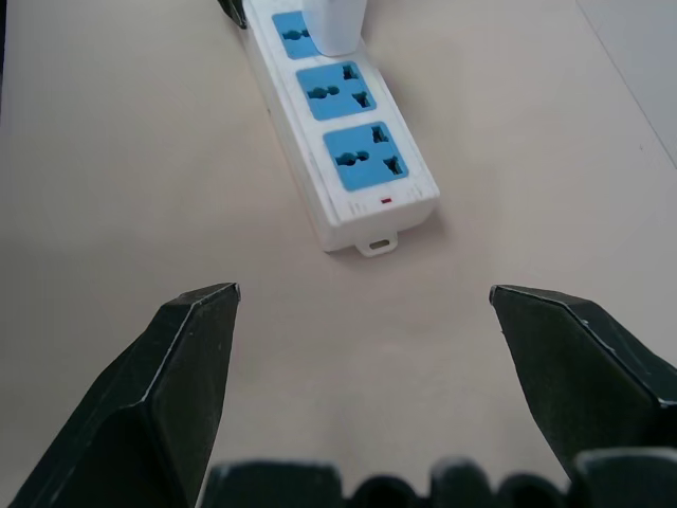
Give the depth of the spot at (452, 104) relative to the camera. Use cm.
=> Its depth is about 26.8 centimeters.
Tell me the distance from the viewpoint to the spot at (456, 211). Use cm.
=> Its depth is about 24.0 centimeters.
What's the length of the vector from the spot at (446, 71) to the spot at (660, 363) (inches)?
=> The distance is about 10.1 inches.
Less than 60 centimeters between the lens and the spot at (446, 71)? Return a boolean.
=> True
